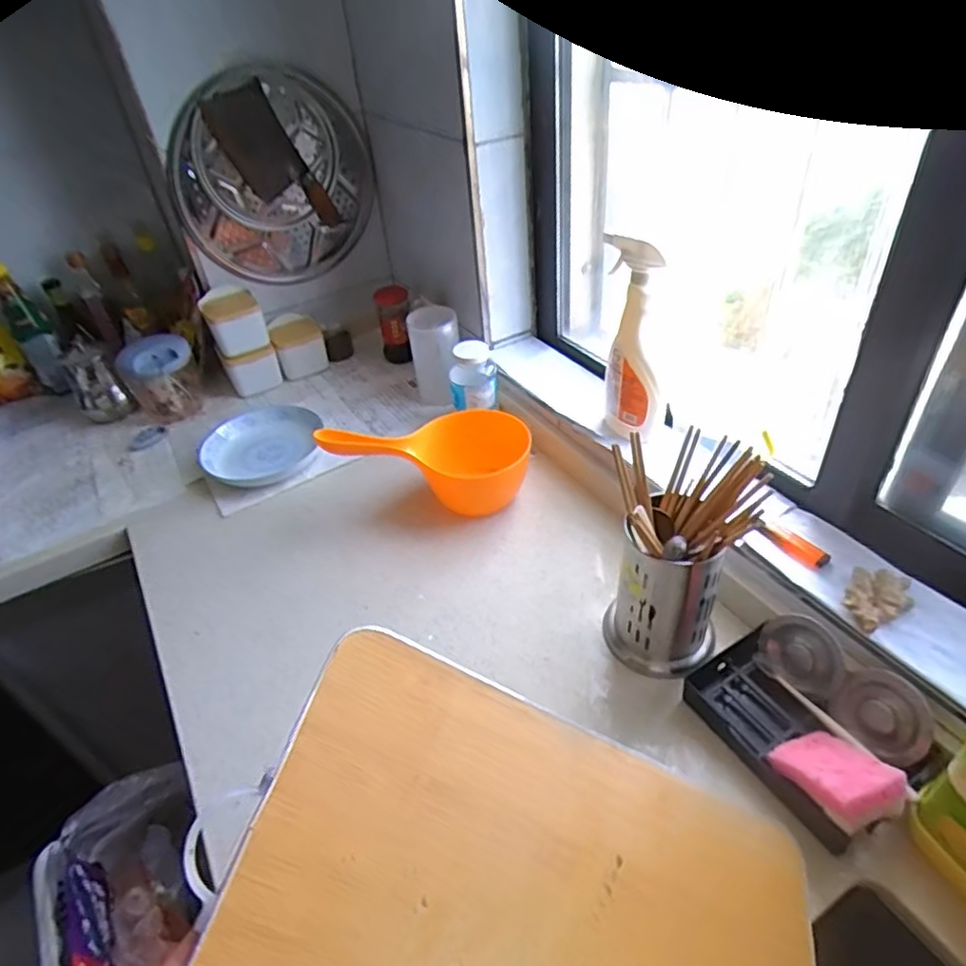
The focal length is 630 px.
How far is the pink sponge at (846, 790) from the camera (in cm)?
53.4
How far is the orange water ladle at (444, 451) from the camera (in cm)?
88.9
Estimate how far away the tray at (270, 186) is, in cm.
111.2
